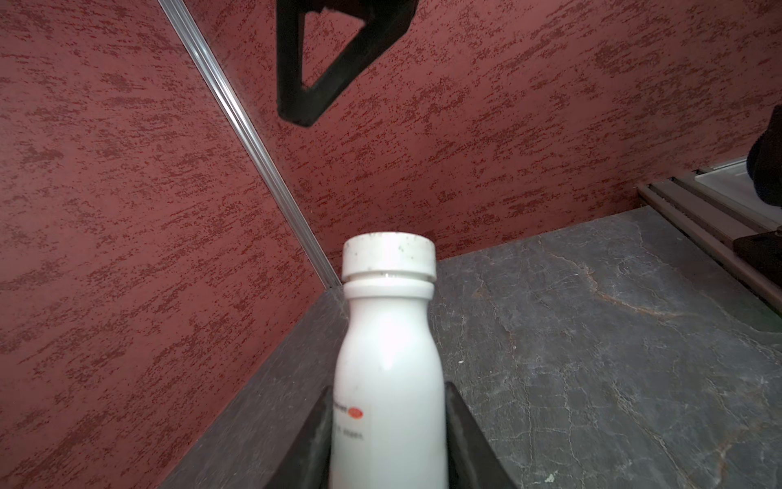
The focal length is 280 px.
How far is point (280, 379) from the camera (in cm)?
49.1
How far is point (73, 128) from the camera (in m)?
0.43
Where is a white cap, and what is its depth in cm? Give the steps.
Location: (376, 252)
Endpoints: (343, 256), (435, 257)
Size in pixels = √((435 − 343)² + (257 − 256)²) = 92 px
True size ≈ 2.9 cm
Depth = focal length × true size ÷ size in pixels = 280 × 2.9 ÷ 92 = 8.8 cm
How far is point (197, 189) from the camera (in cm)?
57.6
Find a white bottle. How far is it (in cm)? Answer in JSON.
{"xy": [389, 449], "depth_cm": 6.7}
